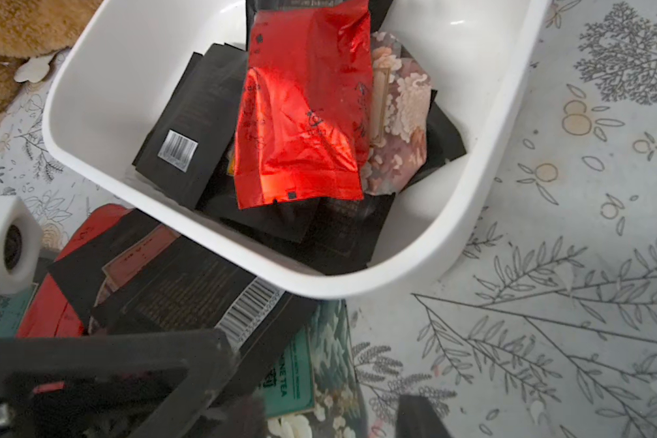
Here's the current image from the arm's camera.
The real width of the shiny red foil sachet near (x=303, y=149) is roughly 5 cm.
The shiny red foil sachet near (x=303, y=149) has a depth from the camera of 17 cm.
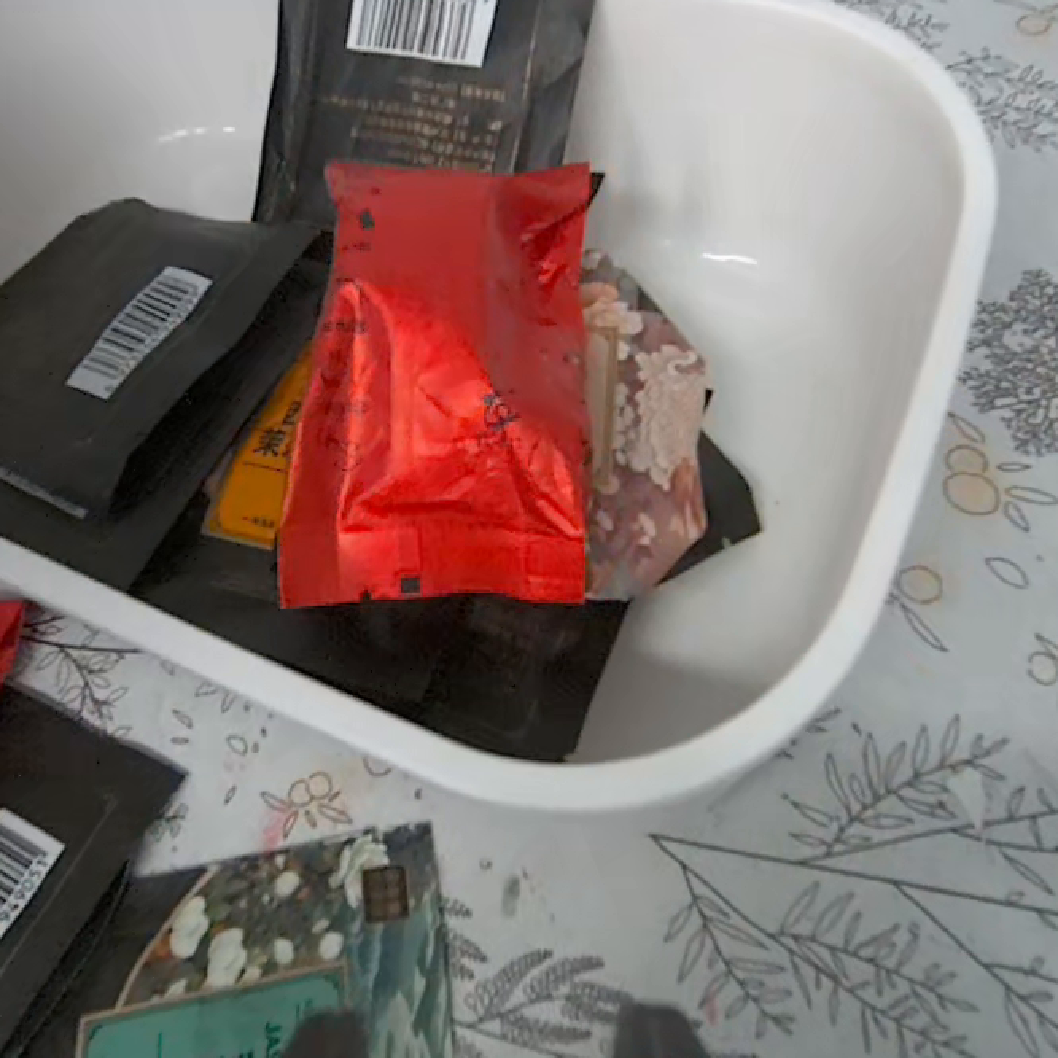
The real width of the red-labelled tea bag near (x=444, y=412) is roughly 5 cm.
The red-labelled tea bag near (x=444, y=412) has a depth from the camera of 18 cm.
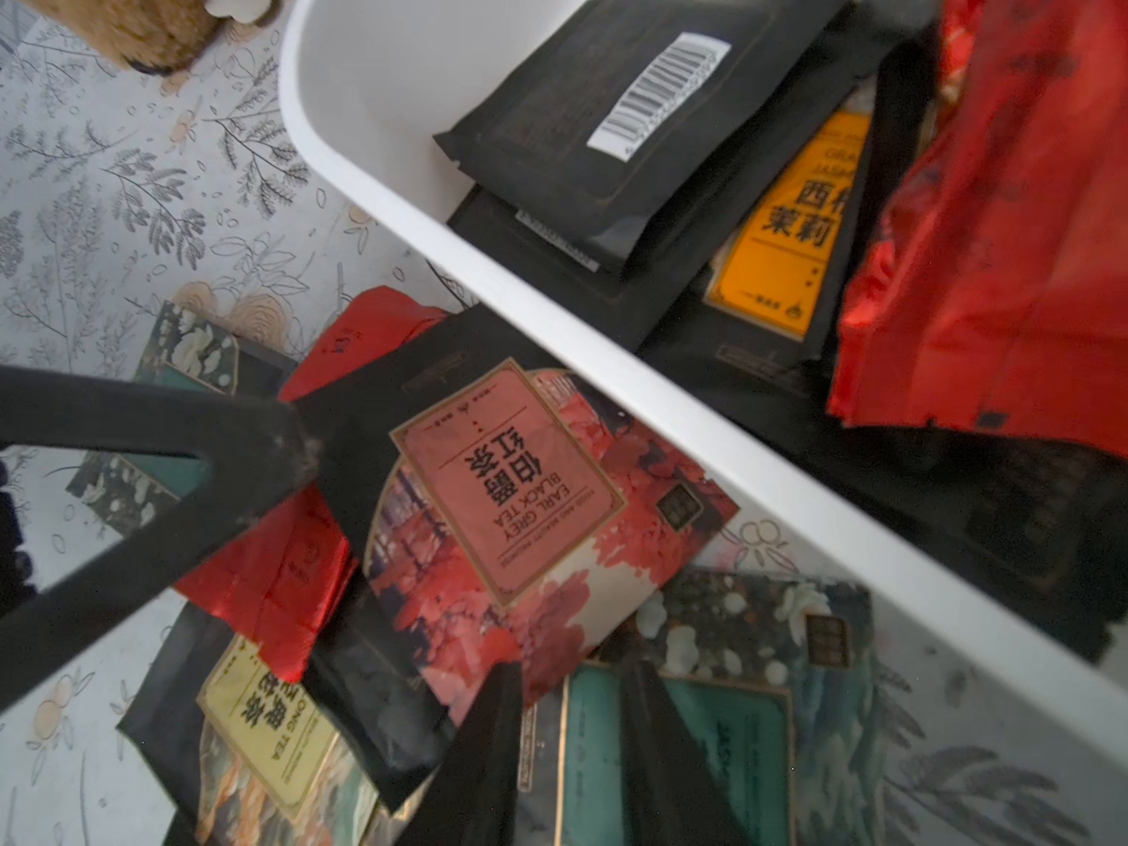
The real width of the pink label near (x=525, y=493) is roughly 4 cm.
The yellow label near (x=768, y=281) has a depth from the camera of 10 cm.
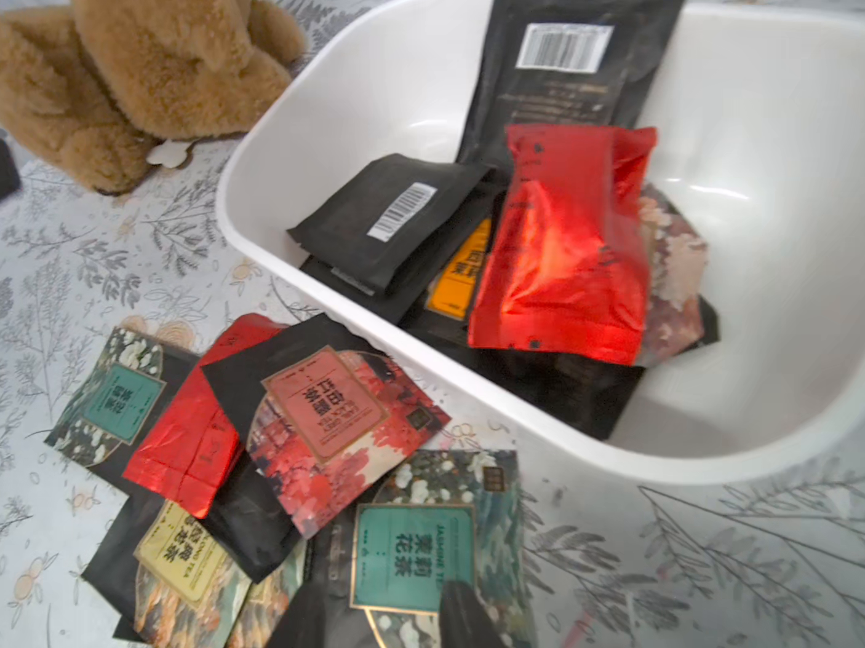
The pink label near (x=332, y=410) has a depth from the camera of 18 cm.
